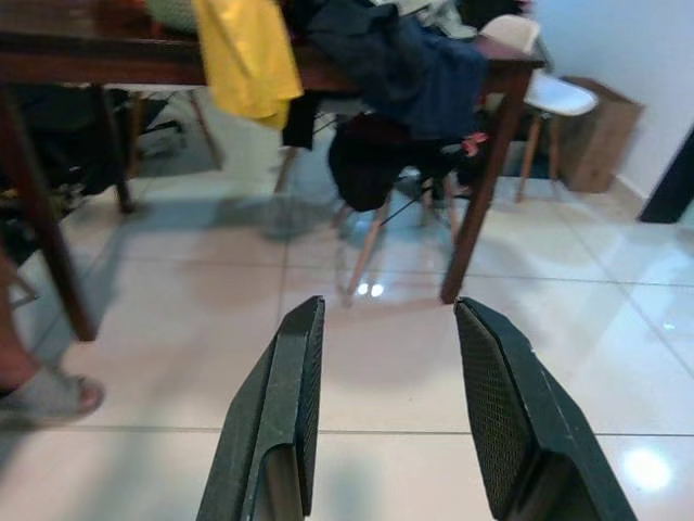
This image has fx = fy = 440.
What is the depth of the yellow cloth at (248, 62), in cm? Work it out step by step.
Physical span ≈ 13.7 cm
Opposite edges: (205, 71), (294, 54)
Span in pixels = √((294 - 205)² + (71 - 54)²) = 91 px
Depth = focal length × physical span / span in pixels = 440 × 13.7 / 91 = 66.2 cm
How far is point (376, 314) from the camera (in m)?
1.128
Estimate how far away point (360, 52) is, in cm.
69.5
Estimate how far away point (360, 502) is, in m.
0.757
